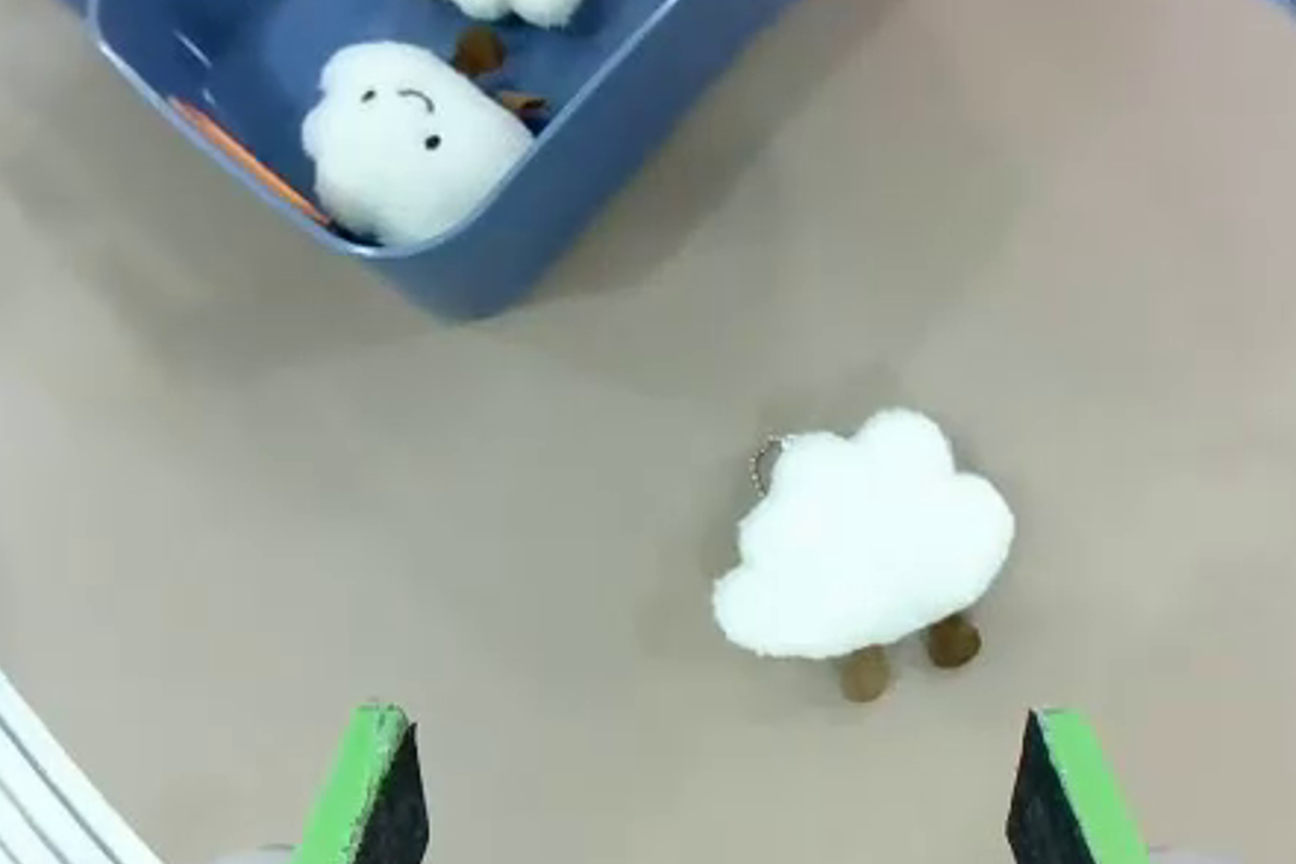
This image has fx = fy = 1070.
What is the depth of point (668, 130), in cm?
39.9
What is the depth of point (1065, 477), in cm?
38.3
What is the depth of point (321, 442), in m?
0.397
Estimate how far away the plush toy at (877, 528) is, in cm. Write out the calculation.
Actual span: about 8.7 cm
Endpoints: (831, 661), (917, 416)
Span in pixels = sqrt((917 - 831)^2 + (661 - 416)^2) = 260 px
Depth = focal length * actual span / span in pixels = 1070 * 8.7 / 260 = 35.8 cm
